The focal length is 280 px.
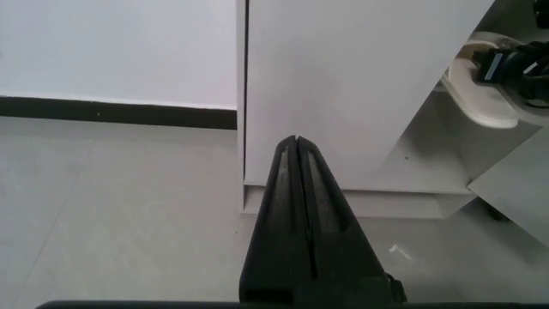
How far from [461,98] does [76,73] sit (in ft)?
2.51

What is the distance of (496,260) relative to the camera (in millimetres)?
648

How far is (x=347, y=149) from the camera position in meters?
0.45

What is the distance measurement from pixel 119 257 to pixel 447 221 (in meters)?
0.76

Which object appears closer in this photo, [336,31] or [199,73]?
[336,31]

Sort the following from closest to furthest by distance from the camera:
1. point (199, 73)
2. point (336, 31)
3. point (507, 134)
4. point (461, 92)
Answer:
point (336, 31)
point (461, 92)
point (507, 134)
point (199, 73)

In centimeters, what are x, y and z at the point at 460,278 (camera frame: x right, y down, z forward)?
(41.9, 26.7, 61.7)

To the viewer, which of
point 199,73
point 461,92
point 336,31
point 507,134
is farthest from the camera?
point 199,73

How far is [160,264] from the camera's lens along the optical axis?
0.56m

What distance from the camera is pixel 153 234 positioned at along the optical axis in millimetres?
597

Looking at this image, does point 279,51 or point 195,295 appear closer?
point 279,51

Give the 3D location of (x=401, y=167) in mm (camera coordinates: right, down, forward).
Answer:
(272, 19, 590)

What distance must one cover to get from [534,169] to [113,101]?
89.3 centimetres

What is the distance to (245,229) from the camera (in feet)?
2.06

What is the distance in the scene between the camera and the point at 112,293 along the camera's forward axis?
0.52m

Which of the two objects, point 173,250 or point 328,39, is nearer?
point 328,39

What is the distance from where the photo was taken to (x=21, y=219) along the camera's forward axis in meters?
0.59

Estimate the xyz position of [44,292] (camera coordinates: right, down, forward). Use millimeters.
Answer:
(-425, 248, 516)

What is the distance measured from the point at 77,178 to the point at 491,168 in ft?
2.89

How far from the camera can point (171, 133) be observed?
2.450 feet

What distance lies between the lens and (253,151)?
0.45m

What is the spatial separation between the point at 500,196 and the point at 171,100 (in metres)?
0.75

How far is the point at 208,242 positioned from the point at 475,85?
550 millimetres
